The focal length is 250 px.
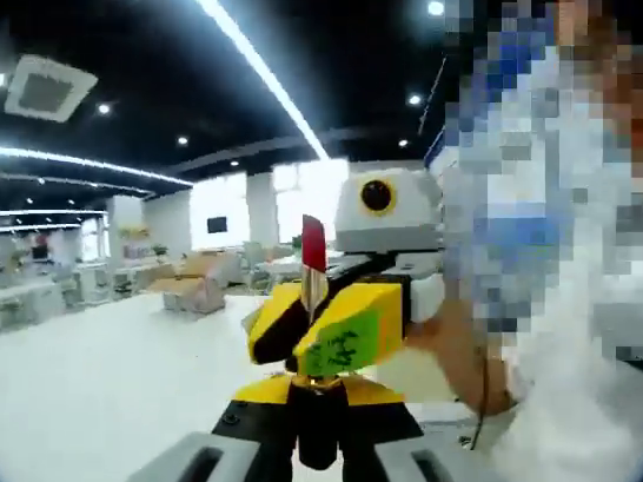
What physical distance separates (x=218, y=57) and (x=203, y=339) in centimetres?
286.4

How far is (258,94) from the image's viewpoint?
295.9 cm

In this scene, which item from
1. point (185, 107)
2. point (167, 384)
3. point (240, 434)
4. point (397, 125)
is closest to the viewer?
point (240, 434)

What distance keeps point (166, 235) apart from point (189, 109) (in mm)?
3922

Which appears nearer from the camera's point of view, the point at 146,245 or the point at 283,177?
the point at 146,245

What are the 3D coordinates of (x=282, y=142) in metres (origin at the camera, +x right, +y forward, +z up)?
(-0.735, 4.411, 1.878)

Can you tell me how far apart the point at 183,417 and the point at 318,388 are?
12.47 inches

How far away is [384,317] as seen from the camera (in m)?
0.097

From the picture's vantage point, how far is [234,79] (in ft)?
8.252

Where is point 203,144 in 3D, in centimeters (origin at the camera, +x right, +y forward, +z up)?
(-222.1, 409.0, 186.6)

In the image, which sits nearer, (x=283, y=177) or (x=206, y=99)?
(x=206, y=99)

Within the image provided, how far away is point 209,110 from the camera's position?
3.070 metres

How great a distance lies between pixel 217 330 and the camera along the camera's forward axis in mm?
613

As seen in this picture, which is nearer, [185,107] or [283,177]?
[185,107]

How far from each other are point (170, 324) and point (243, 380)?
0.437 m

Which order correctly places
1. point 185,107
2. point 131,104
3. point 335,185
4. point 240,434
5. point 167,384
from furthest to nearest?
point 335,185
point 185,107
point 131,104
point 167,384
point 240,434

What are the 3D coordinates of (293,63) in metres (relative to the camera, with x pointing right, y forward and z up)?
(-0.309, 2.358, 2.092)

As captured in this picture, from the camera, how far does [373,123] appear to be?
3944 millimetres

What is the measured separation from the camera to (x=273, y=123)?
3798mm

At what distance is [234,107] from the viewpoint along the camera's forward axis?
315.9 centimetres

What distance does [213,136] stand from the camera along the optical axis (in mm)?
3875

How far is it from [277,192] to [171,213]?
301.9 cm

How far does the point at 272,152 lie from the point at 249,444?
5385mm
